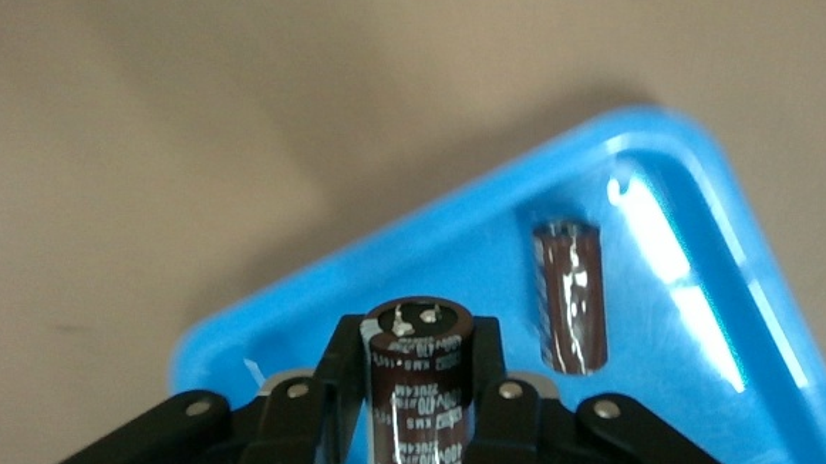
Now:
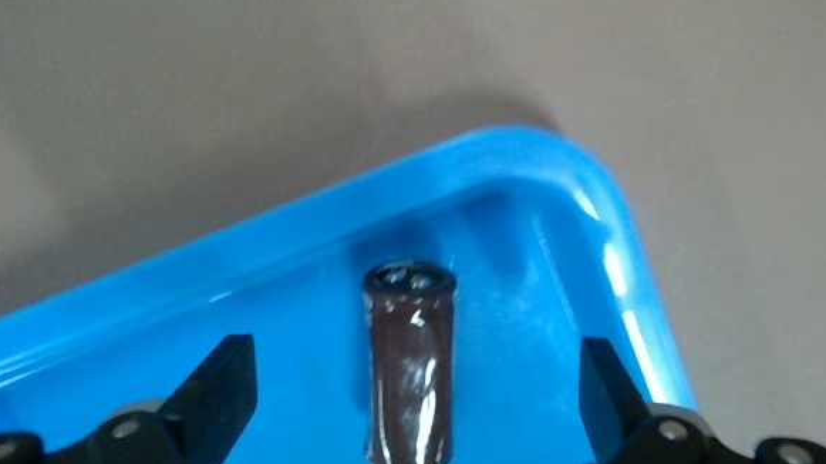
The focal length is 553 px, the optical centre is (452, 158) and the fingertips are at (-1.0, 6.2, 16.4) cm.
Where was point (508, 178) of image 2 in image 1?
[631, 148]
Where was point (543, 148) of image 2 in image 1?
[655, 123]
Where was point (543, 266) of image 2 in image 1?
[663, 214]
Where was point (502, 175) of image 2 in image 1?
[626, 147]
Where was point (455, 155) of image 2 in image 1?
[593, 135]
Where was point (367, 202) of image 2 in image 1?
[527, 176]
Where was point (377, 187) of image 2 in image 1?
[534, 163]
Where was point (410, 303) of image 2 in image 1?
[568, 247]
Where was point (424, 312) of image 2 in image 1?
[579, 252]
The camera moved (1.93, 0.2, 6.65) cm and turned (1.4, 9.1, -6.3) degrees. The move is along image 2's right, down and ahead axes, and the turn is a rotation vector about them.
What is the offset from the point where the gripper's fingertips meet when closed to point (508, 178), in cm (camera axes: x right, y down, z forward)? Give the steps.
Same point in image 1: (631, 148)
Lens distortion: small, but the point shifts too little to triangulate reliably
Depth ≈ 15.1 cm
Right of the camera = (x − centre x) × depth ÷ focal length = (508 − 452) × 15.1 ÷ 553 = 1.5 cm
Down from the camera = (y − centre y) × depth ÷ focal length = (178 − 158) × 15.1 ÷ 553 = 0.5 cm
From the fingertips = (right, down, depth) − fingertips = (1.5, 0.5, 15.1) − (-1.0, 6.2, 16.4) = (2.5, -5.7, -1.3) cm
Would closing now pinch that exact spot? no
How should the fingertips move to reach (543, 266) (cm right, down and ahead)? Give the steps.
Same point in image 1: (663, 214)
Lens distortion: small
With the camera's turn undone = (663, 214) rotated by (-1.4, -9.1, 6.3) degrees = (560, 242)
Parallax in y = 242 − 266 = -24 px
Pixels from centre = 242 − 158 = 84 px
Depth = (focal length × move down − pixels from centre × move ahead) ÷ parallax = (553 × 0.2 − 84 × 6.65) ÷ (-24) = (110.6 − 558.6) ÷ (-24) = -448 ÷ (-24) = 18.7 cm
Right of the camera = (x − centre x) × depth ÷ focal length = (543 − 452) × 18.7 ÷ 553 = 3.1 cm
Down from the camera = (y − centre y) × depth ÷ focal length = (266 − 158) × 18.7 ÷ 553 = 3.7 cm
From the fingertips = (right, down, depth) − fingertips = (3.1, 3.7, 18.7) − (-1.0, 6.2, 16.4) = (4.1, -2.5, 2.3) cm
Would closing now pinch that exact spot? no
